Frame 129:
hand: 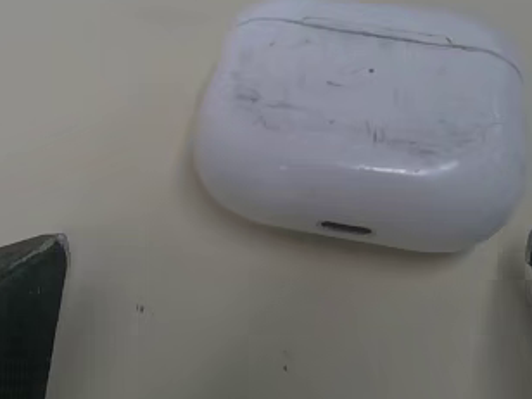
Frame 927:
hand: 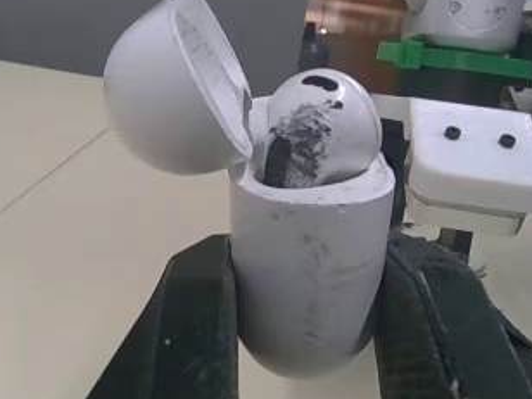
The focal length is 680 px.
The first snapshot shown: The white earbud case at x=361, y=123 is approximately 4.9 centimeters in width.
